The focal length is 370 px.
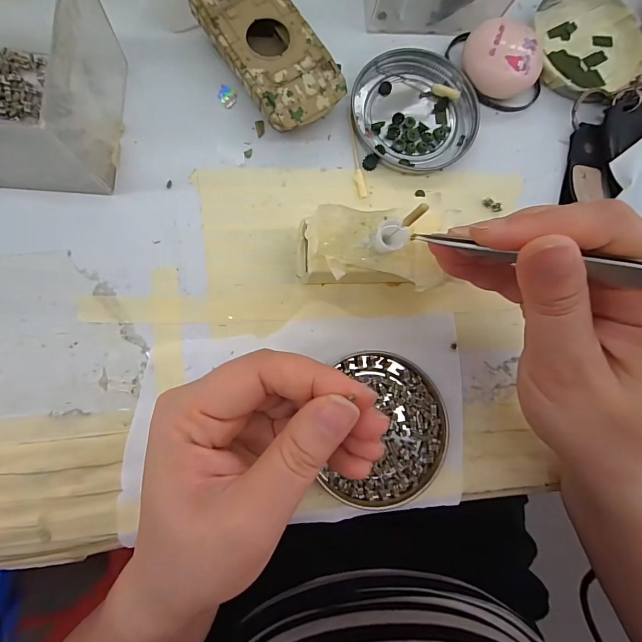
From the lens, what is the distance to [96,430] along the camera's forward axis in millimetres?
196

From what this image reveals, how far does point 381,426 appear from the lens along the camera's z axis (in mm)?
153

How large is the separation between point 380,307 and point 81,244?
0.575 ft

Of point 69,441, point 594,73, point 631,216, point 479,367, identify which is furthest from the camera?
point 594,73

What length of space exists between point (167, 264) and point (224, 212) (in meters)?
0.04

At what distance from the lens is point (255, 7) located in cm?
19.8

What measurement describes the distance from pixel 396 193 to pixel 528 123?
0.344 feet

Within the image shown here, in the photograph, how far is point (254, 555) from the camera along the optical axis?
13.4cm

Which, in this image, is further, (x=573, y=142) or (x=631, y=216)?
(x=573, y=142)

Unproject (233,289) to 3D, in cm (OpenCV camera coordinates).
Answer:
(-5.2, -1.9, 21.2)

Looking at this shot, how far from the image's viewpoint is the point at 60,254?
19.9 cm

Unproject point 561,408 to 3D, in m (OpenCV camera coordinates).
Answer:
(0.093, 0.033, 0.154)

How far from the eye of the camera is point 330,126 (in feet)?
0.73

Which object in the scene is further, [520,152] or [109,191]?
[520,152]

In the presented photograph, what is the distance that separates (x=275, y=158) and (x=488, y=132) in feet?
0.46

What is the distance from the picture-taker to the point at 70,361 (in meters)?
0.20

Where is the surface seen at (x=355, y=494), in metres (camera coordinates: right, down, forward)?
(0.017, 0.091, 0.208)

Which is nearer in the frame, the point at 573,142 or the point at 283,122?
the point at 283,122

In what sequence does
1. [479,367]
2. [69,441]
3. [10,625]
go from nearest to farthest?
[69,441] < [479,367] < [10,625]

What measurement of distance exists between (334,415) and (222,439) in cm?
4.4

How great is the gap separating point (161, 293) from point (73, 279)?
0.158ft

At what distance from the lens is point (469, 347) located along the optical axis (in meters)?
0.23

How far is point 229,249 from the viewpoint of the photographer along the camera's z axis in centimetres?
21.3
